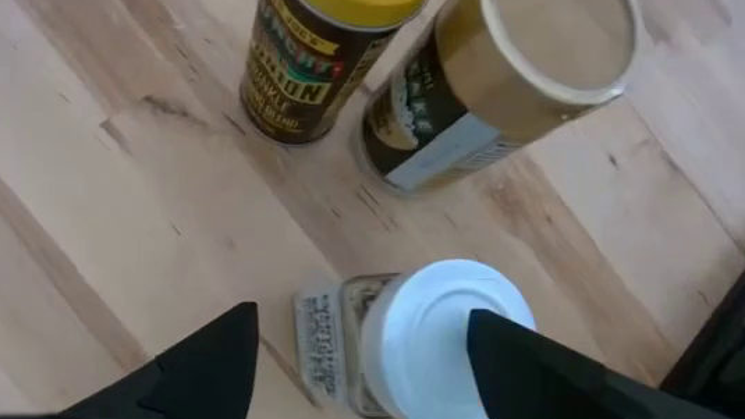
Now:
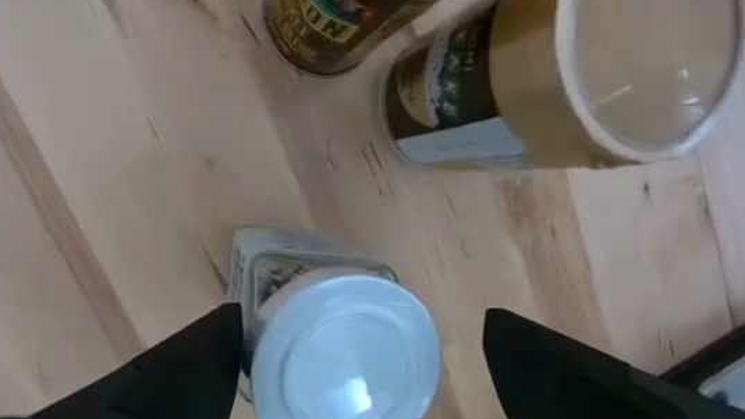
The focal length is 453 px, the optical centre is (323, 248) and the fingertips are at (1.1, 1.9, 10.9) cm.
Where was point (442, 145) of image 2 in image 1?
[426, 161]
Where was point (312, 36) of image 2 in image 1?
[293, 107]
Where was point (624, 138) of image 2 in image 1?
[576, 88]
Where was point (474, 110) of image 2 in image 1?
[445, 117]
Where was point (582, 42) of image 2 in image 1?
[513, 31]
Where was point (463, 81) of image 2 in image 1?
[428, 98]
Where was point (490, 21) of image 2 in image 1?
[435, 44]
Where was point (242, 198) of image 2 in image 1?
[267, 267]
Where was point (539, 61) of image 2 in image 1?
[487, 56]
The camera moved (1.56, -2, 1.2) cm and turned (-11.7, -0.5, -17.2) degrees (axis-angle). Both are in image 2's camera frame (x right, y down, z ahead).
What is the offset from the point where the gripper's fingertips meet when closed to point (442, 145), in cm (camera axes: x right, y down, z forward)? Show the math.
Same point in image 1: (426, 161)
Lens distortion: small
Without the rotation = (426, 161) rotated by (11.7, 0.5, 17.2) degrees = (473, 99)
Parallax in y = 99 - 145 = -46 px
Pixels from centre = 99 - 248 = -149 px
Depth = (focal length * move down - pixels from centre * move ahead) / parallax = (453 * (-2) - (-149) * 1.2) / (-46) = (-906 - (-178.8)) / (-46) = -727.2 / (-46) = 15.8 cm
Right of the camera = (x - centre x) * depth / focal length = (442 - 323) * 15.8 / 453 = 4.2 cm
Down from the camera = (y - centre y) * depth / focal length = (145 - 248) * 15.8 / 453 = -3.6 cm
From the fingertips = (right, down, depth) - fingertips = (4.2, -3.6, 15.8) - (1.1, 1.9, 10.9) = (3.1, -5.5, 4.9) cm
Would closing now pinch that exact spot? no
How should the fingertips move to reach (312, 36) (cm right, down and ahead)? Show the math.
Same point in image 1: (293, 107)
Lens distortion: small
Without the rotation = (293, 107) rotated by (11.7, 0.5, 17.2) degrees = (356, -4)
Parallax in x = 356 - 312 = 44 px
Pixels from centre = 356 - 323 = 33 px
Depth = (focal length * move right - pixels from centre * move ahead) / parallax = (453 * 1.56 - 33 * 1.2) / 44 = (706.68 - 39.6) / 44 = 667.08 / 44 = 15.2 cm
Right of the camera = (x - centre x) * depth / focal length = (312 - 323) * 15.2 / 453 = -0.4 cm
Down from the camera = (y - centre y) * depth / focal length = (36 - 248) * 15.2 / 453 = -7.1 cm
From the fingertips = (right, down, depth) - fingertips = (-0.4, -7.1, 15.2) - (1.1, 1.9, 10.9) = (-1.5, -9.0, 4.3) cm
Would closing now pinch that exact spot? no
